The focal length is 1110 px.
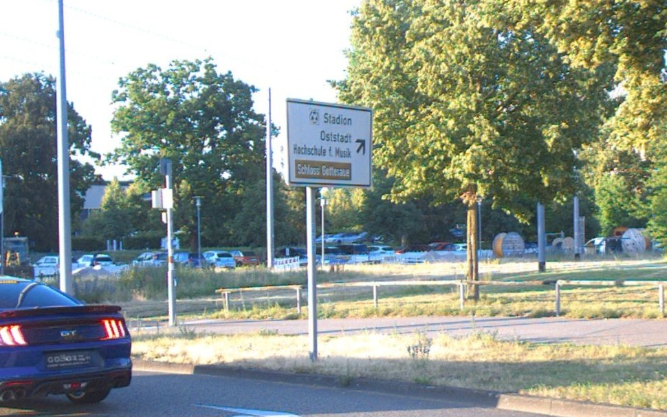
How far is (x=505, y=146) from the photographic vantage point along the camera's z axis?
976 inches

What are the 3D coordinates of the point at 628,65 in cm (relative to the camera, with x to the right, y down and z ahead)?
(355, -165, 1326)

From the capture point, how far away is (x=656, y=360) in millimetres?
13957

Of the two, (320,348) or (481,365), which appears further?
(320,348)

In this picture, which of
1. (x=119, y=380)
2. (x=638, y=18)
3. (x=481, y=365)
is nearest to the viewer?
(x=119, y=380)

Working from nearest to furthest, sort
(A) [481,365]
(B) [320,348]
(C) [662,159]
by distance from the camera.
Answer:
(A) [481,365]
(B) [320,348]
(C) [662,159]

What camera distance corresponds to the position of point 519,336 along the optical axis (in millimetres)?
16650

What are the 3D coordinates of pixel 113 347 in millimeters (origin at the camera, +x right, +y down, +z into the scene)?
(-2073, 1253, 10661)

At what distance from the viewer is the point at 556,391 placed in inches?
435

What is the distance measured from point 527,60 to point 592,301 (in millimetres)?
5202

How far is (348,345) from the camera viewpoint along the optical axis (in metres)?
16.9

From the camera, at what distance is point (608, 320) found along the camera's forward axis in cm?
1963

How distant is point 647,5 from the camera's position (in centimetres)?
1179

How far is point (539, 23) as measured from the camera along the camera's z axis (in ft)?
44.1

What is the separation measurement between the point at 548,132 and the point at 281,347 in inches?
408

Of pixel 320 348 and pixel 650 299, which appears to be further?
pixel 650 299

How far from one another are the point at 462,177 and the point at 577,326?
222 inches

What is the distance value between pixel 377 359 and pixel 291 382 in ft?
4.66

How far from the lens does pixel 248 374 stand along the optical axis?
47.2 ft

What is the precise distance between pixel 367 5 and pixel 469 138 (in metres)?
4.17

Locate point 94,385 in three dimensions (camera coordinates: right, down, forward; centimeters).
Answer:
(-223, 157, 1052)

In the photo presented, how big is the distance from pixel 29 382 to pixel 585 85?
16.3 m

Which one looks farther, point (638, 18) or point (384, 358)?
point (384, 358)
